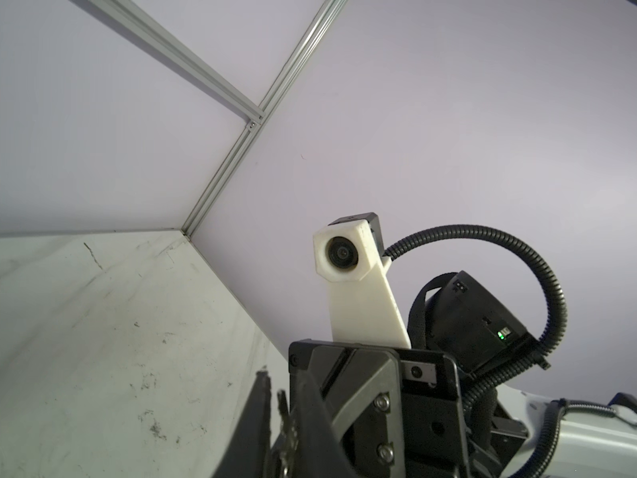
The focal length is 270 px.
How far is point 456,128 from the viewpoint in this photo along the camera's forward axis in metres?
0.628

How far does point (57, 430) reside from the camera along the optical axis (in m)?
0.282

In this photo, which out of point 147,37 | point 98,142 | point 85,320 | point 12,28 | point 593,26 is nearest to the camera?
point 12,28

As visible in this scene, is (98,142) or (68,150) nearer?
(68,150)

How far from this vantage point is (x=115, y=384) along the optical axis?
35.9 centimetres

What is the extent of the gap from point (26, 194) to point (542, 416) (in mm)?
715

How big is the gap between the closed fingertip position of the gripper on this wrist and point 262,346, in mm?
610

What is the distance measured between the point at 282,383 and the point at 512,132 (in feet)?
2.316

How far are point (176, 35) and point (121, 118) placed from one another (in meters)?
0.163

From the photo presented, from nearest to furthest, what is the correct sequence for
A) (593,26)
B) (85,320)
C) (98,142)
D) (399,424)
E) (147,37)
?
(399,424)
(147,37)
(85,320)
(98,142)
(593,26)

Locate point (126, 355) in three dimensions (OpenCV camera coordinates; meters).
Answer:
(-0.308, 0.175, 0.398)

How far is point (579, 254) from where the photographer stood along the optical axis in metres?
0.598

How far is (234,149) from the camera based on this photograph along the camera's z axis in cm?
73.7

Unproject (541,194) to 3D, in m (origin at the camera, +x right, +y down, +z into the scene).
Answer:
(0.446, -0.084, 0.604)

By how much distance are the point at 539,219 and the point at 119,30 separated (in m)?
0.814

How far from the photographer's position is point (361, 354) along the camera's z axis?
148 mm

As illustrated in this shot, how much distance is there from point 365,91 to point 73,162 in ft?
2.051

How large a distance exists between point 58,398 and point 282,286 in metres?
0.503

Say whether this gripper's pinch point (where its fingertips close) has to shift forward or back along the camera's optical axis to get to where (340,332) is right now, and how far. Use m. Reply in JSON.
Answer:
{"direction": "forward", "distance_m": 0.087}

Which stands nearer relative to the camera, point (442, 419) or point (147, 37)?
point (442, 419)

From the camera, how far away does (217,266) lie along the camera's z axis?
0.794m

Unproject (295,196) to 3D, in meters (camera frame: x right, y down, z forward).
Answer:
(-0.067, -0.107, 0.724)

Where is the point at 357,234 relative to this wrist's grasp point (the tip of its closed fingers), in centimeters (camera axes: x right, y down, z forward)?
(3.4, -5.2, 6.6)

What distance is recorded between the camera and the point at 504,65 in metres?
0.599

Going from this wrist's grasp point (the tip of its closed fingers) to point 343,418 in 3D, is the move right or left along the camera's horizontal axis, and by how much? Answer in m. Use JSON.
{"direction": "right", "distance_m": 0.023}

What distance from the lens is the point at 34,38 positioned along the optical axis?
0.288 m

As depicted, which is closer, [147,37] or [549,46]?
[147,37]
